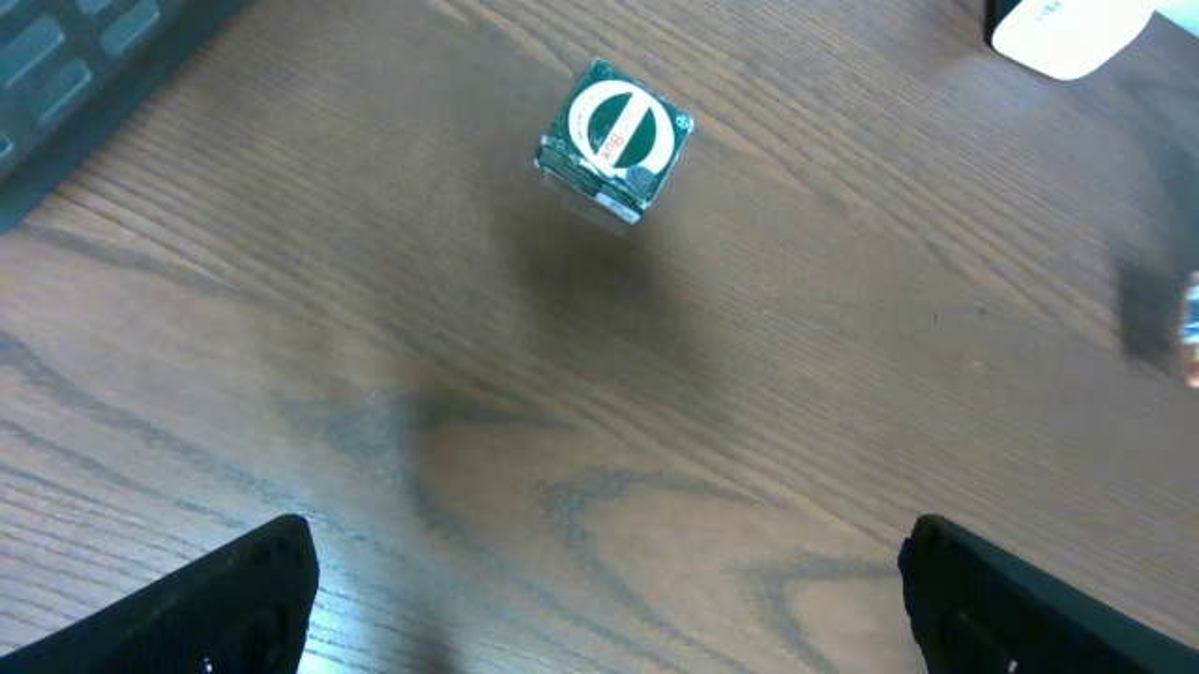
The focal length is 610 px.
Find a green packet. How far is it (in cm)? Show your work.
Position in the image: (613, 139)
Endpoints: (582, 192), (647, 87)
Size in the image = √((647 − 582)² + (192 − 87)²) = 123 px
Physical size ≈ 6.5 cm
Depth = focal length × physical size / size in the image = 610 × 6.5 / 123 = 32.2 cm
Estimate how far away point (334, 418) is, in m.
0.259
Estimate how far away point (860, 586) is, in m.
0.313
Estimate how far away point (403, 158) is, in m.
0.296
